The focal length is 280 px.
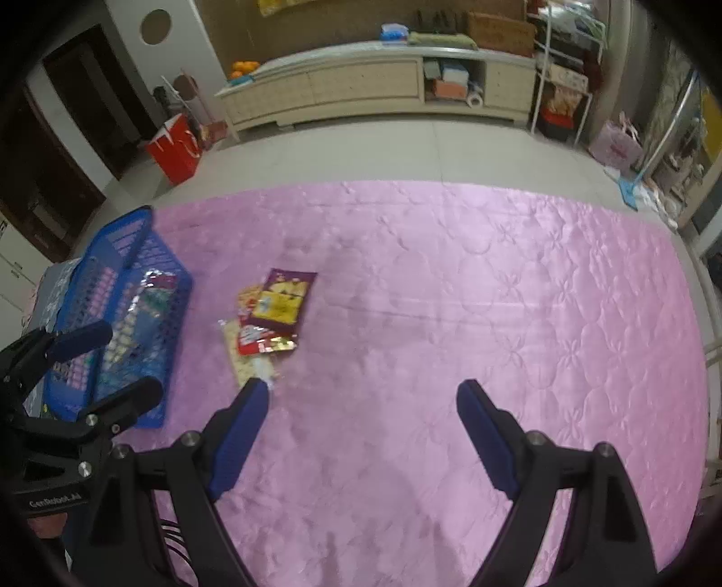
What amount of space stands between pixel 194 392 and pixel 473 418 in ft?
0.957

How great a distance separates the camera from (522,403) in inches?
8.25

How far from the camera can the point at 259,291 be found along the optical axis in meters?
0.294

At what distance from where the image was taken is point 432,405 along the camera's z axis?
22.5 centimetres

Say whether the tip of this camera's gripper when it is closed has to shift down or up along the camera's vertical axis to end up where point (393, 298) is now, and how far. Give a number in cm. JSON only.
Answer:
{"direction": "up", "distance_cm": 4.5}

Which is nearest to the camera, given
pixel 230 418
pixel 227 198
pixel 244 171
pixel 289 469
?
pixel 230 418

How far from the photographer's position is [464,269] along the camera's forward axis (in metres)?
0.278

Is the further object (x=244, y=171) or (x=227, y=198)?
(x=244, y=171)

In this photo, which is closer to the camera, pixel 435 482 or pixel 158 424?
pixel 435 482

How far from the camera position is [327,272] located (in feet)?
0.991

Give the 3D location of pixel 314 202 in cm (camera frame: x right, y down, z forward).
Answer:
(-6.5, -14.2, 35.6)

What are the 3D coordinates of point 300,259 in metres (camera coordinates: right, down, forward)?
(-0.073, -0.056, 0.316)

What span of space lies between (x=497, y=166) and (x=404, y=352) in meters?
1.094

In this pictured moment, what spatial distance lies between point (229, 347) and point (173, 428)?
0.130 meters

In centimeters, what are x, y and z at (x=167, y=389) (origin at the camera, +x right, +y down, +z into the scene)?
(-23.9, 10.1, 26.6)

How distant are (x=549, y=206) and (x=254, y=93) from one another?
1.535m

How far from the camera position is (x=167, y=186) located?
1356 millimetres

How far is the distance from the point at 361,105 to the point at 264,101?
538mm

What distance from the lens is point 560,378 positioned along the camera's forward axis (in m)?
0.211

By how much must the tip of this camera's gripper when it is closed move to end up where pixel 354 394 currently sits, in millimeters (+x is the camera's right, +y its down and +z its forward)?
(-8, 42, 110)

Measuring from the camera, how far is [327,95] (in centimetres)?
111.8

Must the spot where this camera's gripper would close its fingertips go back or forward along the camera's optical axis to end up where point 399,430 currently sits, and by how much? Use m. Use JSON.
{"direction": "forward", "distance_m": 0.090}

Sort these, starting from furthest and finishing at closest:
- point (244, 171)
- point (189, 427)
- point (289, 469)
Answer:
point (244, 171) > point (189, 427) > point (289, 469)

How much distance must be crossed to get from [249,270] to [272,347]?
0.390 ft

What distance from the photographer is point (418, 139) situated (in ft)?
3.594

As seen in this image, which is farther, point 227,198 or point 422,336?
point 227,198

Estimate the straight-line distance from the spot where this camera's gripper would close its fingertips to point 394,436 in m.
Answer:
0.118
